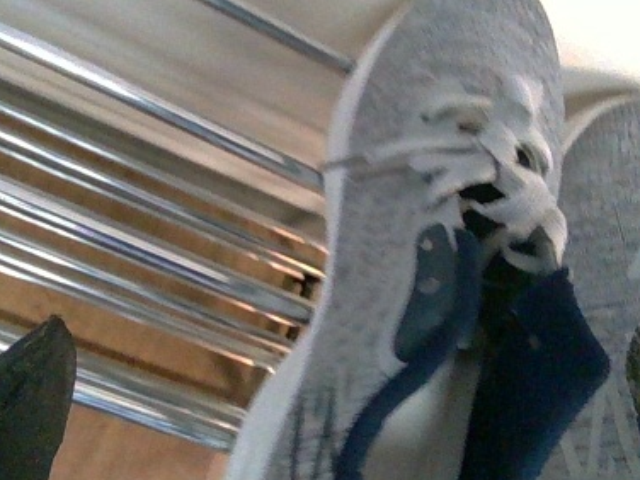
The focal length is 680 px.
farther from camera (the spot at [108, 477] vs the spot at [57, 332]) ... The spot at [108, 477].
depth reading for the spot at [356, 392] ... 18.4 centimeters.
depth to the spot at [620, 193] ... 29.8 centimeters.
